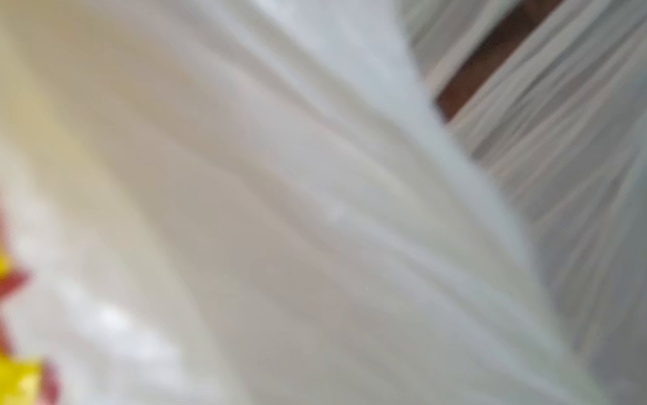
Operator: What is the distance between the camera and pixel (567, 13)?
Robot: Estimated at 11.0 centimetres.
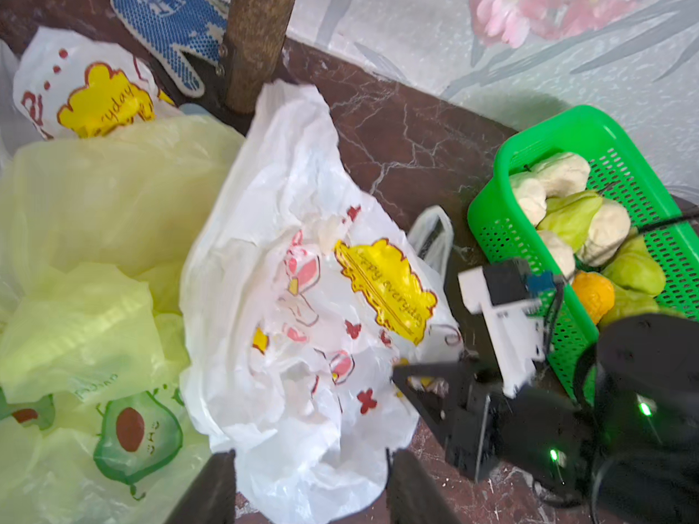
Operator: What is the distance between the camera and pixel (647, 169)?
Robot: Estimated at 53.5 centimetres.
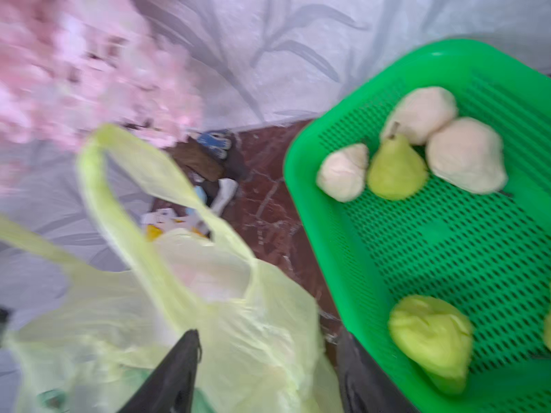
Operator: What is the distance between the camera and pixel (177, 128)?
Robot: Estimated at 29.3 centimetres.
